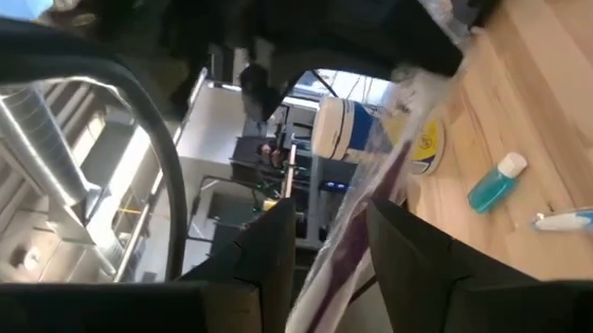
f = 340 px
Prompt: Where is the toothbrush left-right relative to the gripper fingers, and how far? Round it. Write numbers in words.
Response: twenty-three centimetres to the right

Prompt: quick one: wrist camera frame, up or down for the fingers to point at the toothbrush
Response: down

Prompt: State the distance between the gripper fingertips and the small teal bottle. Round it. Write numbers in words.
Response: thirty-seven centimetres

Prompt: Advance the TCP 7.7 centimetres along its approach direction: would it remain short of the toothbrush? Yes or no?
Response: yes

